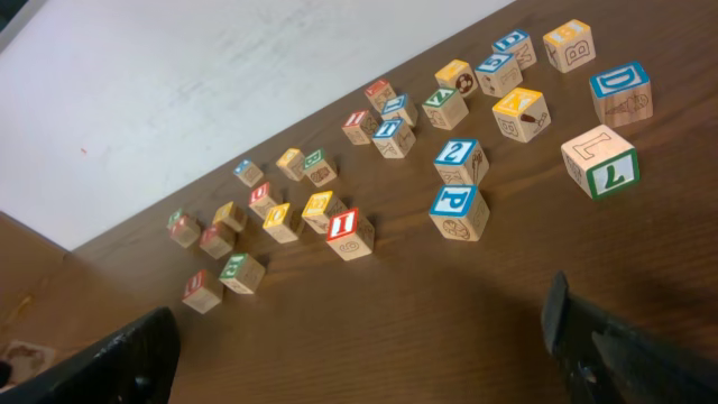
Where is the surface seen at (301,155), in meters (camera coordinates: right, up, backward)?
(-0.071, 0.059, -0.479)

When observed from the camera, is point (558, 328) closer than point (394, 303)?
Yes

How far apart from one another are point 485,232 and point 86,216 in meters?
0.912

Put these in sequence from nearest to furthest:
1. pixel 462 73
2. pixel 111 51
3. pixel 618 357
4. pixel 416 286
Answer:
pixel 618 357
pixel 416 286
pixel 462 73
pixel 111 51

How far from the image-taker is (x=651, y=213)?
214mm

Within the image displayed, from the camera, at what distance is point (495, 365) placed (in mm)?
207

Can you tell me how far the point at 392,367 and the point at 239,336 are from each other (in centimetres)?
17.1

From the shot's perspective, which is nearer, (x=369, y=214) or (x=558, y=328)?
(x=558, y=328)

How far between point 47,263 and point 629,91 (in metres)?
1.135

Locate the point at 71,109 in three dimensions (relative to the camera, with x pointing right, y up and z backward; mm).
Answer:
(-517, 166, -655)

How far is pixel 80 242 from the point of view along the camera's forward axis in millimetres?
898

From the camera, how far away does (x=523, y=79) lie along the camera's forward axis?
36.8 centimetres

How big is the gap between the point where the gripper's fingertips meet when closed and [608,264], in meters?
0.186

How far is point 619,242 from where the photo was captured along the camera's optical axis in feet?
0.701

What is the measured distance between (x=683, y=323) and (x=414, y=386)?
143 millimetres

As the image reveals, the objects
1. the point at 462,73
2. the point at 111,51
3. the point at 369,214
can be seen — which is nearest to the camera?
the point at 369,214

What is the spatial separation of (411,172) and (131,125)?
1.859 feet

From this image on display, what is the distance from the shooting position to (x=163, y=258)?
1.856 feet

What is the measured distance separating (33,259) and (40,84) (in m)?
0.454

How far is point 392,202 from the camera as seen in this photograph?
354 mm

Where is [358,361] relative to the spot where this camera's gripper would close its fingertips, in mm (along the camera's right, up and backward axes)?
(2, -79, -161)

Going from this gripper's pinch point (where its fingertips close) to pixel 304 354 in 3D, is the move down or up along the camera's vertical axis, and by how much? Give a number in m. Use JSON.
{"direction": "down", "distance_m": 0.087}

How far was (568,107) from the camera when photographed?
310 millimetres

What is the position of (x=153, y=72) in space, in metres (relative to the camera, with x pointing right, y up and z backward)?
(-0.335, 0.212, -0.597)

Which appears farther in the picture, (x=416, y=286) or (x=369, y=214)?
(x=369, y=214)

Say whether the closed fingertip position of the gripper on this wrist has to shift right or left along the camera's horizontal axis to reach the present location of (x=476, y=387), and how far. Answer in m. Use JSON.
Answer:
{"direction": "right", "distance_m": 0.068}

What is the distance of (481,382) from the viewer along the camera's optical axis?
20.4 centimetres
